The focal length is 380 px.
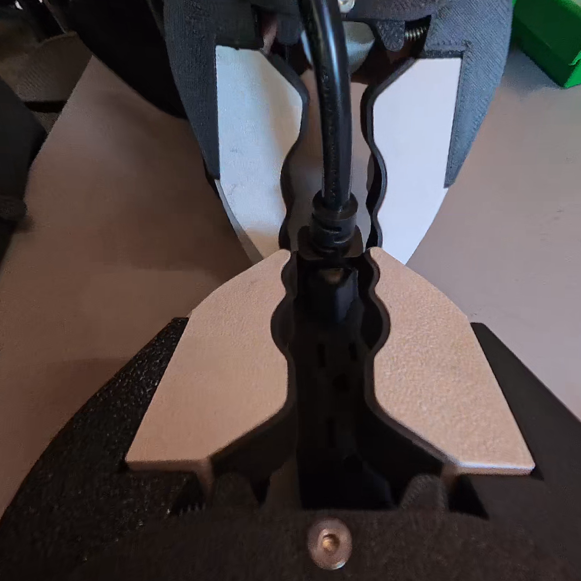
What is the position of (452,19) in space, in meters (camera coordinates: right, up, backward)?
(0.046, 0.077, -0.100)

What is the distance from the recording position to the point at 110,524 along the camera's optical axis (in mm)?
60

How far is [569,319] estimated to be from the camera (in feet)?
0.557

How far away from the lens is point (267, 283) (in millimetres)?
109

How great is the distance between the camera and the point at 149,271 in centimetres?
20.6

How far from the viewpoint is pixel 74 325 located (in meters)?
0.197

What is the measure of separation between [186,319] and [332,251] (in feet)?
0.173

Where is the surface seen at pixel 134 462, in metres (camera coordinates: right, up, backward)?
(-0.025, -0.029, -0.067)

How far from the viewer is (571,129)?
0.218 metres

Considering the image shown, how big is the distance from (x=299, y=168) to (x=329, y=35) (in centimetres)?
14.4

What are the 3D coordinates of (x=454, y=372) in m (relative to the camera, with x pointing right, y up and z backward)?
(0.035, -0.017, -0.077)

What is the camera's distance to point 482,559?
4.7 cm

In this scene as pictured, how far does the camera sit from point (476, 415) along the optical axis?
0.222 ft

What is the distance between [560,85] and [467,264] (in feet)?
0.529

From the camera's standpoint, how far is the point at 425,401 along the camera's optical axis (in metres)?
0.072
